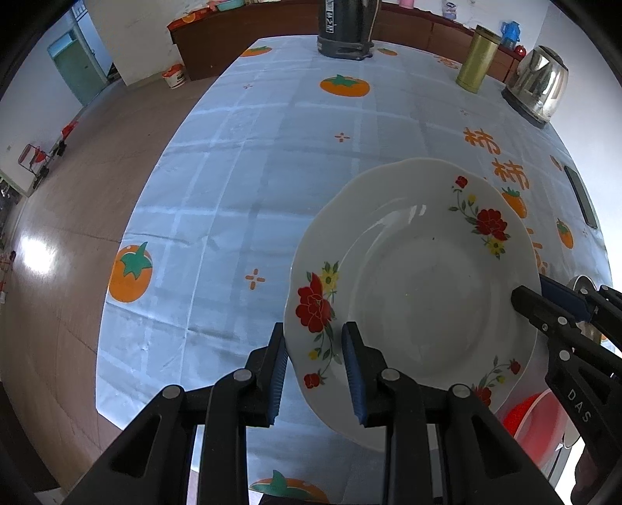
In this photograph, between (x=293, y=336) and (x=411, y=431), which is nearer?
(x=411, y=431)

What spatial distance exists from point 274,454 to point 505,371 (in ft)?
0.694

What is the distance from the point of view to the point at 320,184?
0.863 ft

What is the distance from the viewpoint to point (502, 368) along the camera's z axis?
0.372 feet

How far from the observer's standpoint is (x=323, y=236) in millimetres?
112

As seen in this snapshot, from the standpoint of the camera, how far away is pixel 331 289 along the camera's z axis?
0.120 m

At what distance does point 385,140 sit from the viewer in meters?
0.285

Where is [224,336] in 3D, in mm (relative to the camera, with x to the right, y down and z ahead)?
(-87, 67, 215)

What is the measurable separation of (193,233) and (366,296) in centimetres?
21.4

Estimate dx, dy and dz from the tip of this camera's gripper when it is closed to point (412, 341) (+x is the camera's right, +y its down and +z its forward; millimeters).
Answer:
(61, 11, 3)

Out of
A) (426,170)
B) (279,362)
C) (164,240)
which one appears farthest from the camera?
(164,240)

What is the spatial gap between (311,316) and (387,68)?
0.545 m

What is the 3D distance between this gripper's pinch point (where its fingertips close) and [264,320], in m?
0.101

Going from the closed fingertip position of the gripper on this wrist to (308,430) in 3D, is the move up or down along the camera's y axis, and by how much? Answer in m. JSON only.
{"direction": "down", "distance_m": 0.117}

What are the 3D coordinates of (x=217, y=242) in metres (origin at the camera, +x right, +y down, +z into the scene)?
(-0.105, -0.027, 0.246)

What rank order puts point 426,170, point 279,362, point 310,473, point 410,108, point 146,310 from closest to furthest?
point 279,362
point 426,170
point 310,473
point 146,310
point 410,108

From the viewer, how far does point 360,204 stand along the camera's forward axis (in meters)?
0.116

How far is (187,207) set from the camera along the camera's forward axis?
264 mm

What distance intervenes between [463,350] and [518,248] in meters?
0.079

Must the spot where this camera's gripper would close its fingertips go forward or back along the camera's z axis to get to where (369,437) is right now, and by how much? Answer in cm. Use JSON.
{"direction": "back", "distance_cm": 3.0}

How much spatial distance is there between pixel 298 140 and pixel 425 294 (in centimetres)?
25.8

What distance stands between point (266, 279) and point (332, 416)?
15.2 centimetres

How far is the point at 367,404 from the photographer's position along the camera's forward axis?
66mm

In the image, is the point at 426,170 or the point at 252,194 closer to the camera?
the point at 426,170

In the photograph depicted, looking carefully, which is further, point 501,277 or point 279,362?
point 501,277

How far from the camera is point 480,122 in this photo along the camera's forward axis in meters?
0.308

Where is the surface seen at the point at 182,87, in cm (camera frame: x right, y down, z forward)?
(-145.0, -199.5, 178.6)
